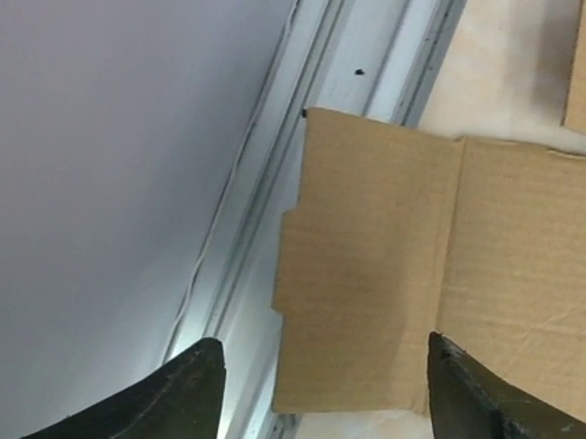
<question>you're the gripper. is the cardboard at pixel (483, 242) less than 14 centimetres from your fingertips? True or false?</question>
<answer>true</answer>
